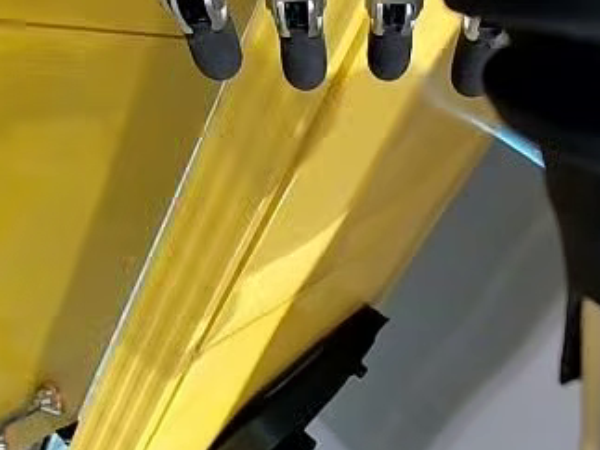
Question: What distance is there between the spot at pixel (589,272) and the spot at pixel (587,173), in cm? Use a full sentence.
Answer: The direct distance between the spot at pixel (589,272) and the spot at pixel (587,173) works out to 1.3 centimeters.

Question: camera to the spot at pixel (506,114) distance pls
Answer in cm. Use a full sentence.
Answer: From the lens, the spot at pixel (506,114) is about 6.5 centimeters away.

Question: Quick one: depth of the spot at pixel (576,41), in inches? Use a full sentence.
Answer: Measured from the camera, the spot at pixel (576,41) is 2.1 inches away.

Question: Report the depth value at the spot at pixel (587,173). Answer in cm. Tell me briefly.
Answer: The spot at pixel (587,173) sits 5.6 centimeters from the camera.

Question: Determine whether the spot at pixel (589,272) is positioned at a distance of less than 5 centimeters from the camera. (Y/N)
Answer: N

